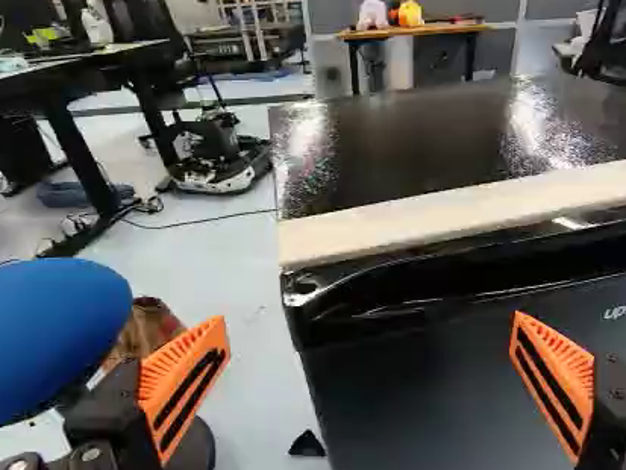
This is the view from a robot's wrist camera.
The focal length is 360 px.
camera depth of the pale strip at (535,205) ... 9 in
distance the blue stool at (3,346) to the fridge door at (472,426) ... 22 in
depth of the spot at (9,85) ... 54 in
more distant of the blue stool at (3,346) / the fridge door at (472,426) ... The blue stool
